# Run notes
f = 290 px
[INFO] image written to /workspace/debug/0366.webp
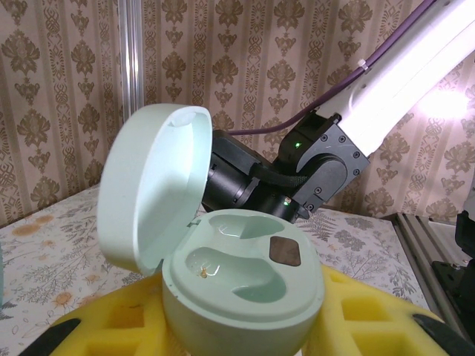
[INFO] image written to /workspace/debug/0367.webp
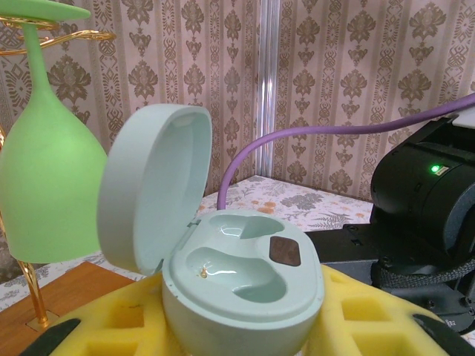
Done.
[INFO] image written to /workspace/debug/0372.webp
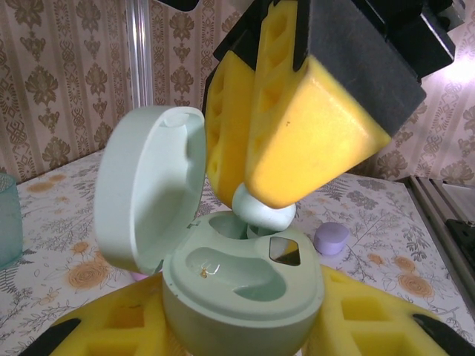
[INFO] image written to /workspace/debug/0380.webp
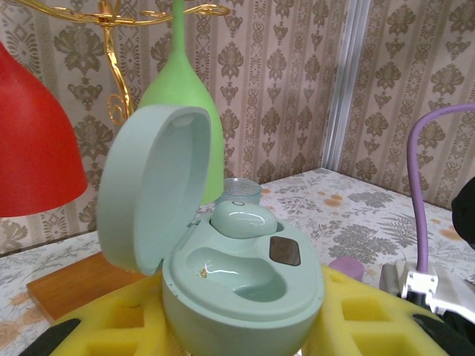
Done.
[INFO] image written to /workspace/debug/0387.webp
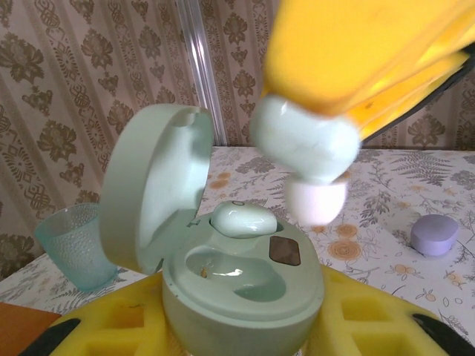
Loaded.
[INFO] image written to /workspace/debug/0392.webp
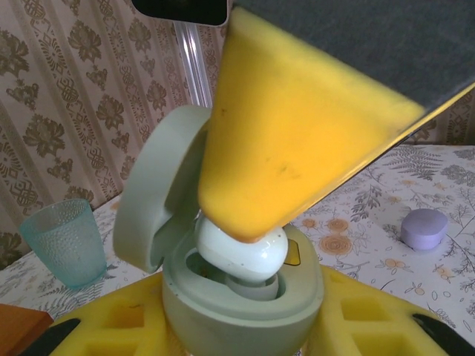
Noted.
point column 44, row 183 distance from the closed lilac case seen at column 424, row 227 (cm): 57.4
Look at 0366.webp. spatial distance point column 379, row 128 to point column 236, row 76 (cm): 50.9
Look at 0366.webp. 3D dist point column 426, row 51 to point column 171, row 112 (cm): 27.7
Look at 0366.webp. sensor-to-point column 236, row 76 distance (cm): 71.5
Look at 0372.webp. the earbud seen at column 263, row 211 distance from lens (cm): 8.6
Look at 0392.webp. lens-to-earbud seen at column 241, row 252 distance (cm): 6.0
